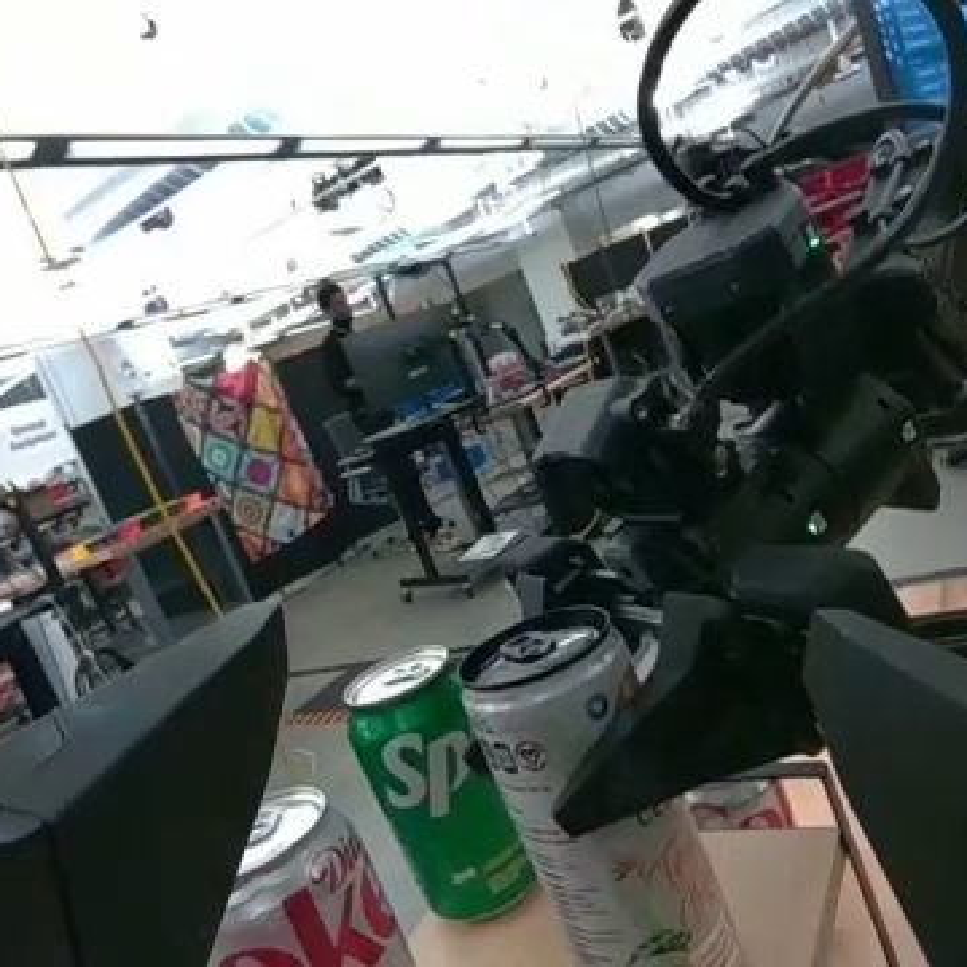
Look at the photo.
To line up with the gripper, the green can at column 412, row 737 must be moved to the right in this image.
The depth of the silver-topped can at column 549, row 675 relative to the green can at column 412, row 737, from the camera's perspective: closer.
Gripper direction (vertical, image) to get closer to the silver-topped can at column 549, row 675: down.
